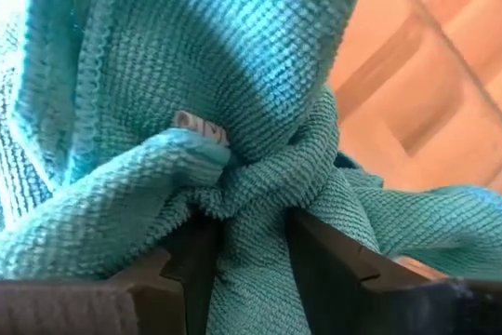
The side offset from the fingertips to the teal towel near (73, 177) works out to 49 millimetres to the left.
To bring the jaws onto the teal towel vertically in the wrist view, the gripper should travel 28 millimetres up.
